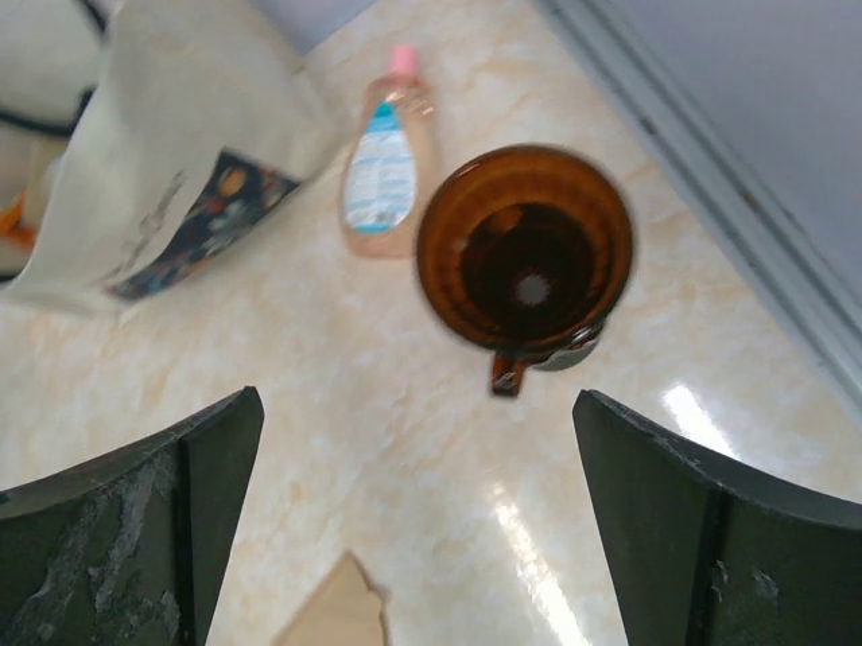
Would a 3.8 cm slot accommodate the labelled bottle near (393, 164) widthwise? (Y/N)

N.

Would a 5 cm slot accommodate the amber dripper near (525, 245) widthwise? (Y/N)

N.

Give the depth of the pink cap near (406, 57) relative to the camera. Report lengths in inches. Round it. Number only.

20

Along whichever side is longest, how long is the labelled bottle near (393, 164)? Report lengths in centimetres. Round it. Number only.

18

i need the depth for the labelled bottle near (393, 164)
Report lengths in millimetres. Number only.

466

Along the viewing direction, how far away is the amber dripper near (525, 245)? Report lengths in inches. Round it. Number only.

12

